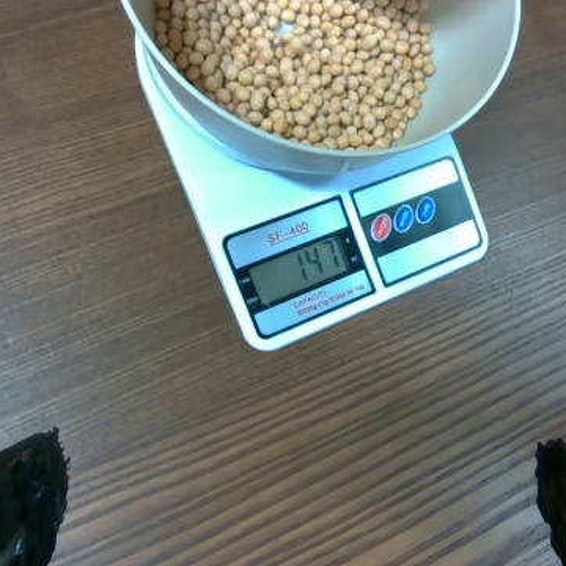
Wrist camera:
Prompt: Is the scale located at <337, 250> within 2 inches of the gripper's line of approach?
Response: yes

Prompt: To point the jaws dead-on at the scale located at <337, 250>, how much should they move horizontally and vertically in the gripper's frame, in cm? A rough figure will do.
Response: The gripper should go 1 centimeter right and 3 centimeters down.

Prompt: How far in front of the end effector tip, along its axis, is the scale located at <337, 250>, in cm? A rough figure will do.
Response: It's 18 centimeters.

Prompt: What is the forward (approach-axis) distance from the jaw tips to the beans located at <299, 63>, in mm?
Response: Roughly 193 millimeters.

